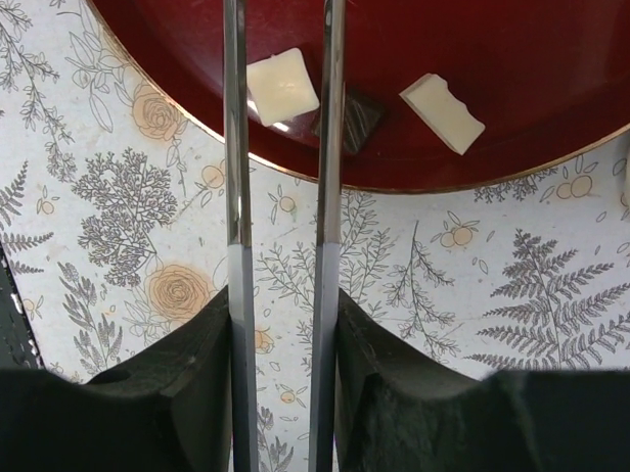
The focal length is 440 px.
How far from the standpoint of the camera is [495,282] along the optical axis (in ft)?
0.807

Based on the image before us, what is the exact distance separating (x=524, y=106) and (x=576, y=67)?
25 millimetres

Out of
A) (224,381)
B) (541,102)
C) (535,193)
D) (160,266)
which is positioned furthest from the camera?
(160,266)

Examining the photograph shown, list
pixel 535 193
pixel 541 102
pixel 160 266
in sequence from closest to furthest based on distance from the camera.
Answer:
pixel 541 102 < pixel 535 193 < pixel 160 266

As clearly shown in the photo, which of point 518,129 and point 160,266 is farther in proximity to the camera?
point 160,266

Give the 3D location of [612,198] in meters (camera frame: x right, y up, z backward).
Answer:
(0.146, 0.018, -0.225)

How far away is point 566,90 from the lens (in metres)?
0.202

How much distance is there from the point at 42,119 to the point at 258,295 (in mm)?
152

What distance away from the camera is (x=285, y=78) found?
191mm

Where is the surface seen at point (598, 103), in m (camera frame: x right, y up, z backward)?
(0.122, 0.057, -0.197)

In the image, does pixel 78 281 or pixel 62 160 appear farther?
pixel 78 281

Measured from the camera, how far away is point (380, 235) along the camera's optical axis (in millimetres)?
240

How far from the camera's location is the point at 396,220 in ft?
0.774

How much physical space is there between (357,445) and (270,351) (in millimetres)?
199

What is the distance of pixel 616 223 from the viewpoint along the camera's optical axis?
230mm

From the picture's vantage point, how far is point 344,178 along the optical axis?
0.669 ft

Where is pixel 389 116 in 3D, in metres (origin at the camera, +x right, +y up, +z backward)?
(0.035, 0.056, -0.212)

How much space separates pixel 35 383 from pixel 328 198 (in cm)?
9.2

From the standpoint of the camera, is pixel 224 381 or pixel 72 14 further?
pixel 72 14

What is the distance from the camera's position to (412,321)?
0.848ft

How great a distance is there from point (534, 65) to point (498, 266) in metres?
0.101

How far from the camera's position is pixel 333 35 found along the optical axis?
11.8 cm

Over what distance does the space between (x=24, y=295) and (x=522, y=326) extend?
0.992ft
